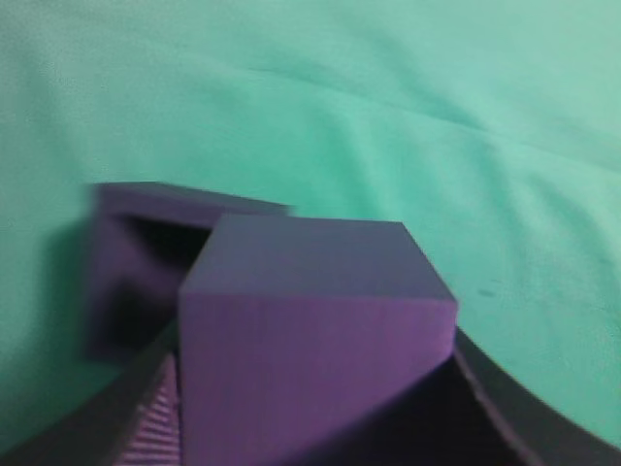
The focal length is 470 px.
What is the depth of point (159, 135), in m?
0.28
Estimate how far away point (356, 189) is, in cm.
27.7
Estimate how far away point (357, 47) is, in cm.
27.0
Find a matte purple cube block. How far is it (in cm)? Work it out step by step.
Pixel: (313, 317)
Edge pixels: (180, 340), (452, 340)
Span in pixels = 452 - 180 = 272 px
Actual span: about 5.5 cm
Distance from the camera = focal length * actual span / span in pixels = 470 * 5.5 / 272 = 9.5 cm
